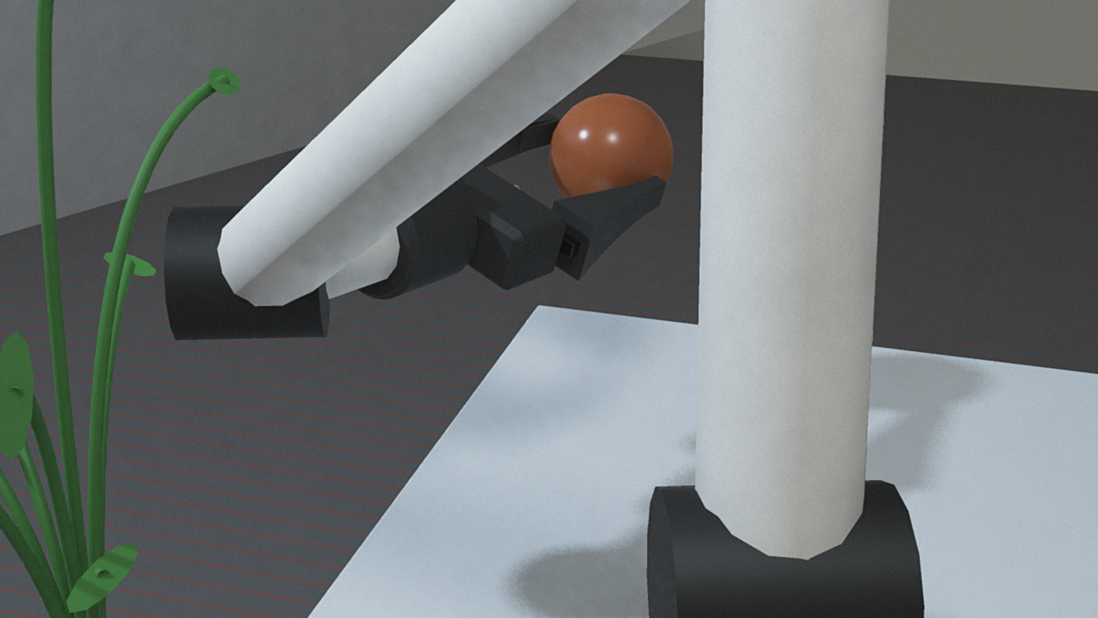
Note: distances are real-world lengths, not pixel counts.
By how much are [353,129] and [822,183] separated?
208 millimetres

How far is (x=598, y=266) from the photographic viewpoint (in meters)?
2.970

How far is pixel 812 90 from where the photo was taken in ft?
1.143

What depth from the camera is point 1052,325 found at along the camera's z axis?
2.719 m

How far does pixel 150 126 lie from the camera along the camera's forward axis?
332.5 cm

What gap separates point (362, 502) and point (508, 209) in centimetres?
147.0

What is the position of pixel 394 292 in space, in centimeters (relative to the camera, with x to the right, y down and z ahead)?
(-7.4, -0.8, 69.4)

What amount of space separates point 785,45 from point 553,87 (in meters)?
0.113

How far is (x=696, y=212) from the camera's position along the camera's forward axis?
327.1 cm

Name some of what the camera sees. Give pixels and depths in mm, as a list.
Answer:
- ball (608, 145): 801 mm

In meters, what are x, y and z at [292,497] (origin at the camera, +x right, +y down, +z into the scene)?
(-0.380, 0.279, 2.135)

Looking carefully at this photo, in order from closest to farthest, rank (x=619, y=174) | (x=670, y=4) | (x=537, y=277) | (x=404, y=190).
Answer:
(x=670, y=4)
(x=404, y=190)
(x=537, y=277)
(x=619, y=174)

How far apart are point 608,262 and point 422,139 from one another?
2.514m

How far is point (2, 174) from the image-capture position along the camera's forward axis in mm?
3071

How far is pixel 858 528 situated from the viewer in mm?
384

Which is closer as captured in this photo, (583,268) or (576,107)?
(583,268)

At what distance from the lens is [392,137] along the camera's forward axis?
491mm

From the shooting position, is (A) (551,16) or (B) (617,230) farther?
(B) (617,230)
